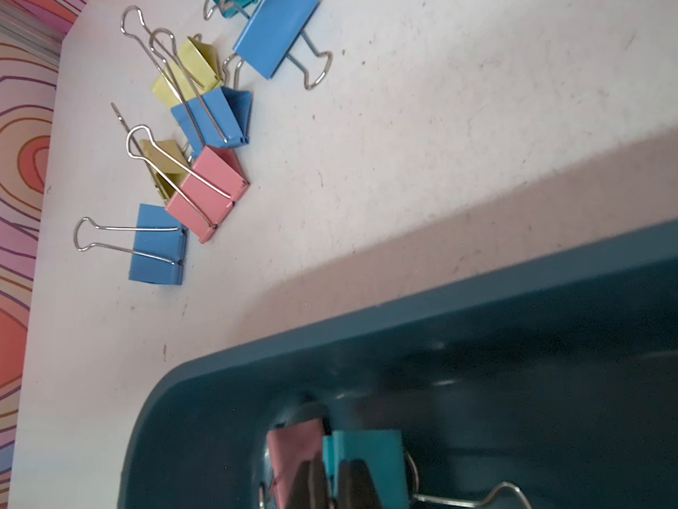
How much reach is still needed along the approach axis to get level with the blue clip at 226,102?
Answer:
7.3 inches.
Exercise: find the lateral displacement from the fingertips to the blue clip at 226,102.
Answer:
Left by 2.8 inches.
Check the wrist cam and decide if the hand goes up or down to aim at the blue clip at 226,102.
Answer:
Up.
